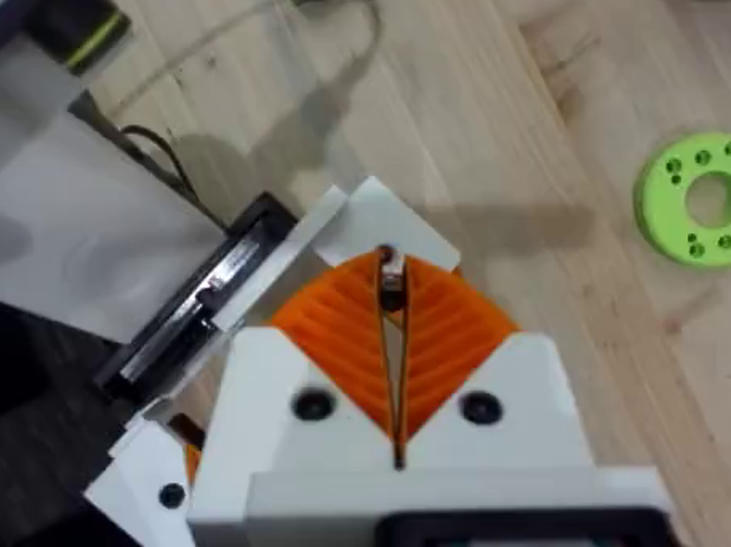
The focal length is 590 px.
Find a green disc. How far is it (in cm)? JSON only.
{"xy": [720, 155], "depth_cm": 37.6}
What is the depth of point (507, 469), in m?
0.10
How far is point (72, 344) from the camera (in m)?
1.38
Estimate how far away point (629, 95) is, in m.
0.40
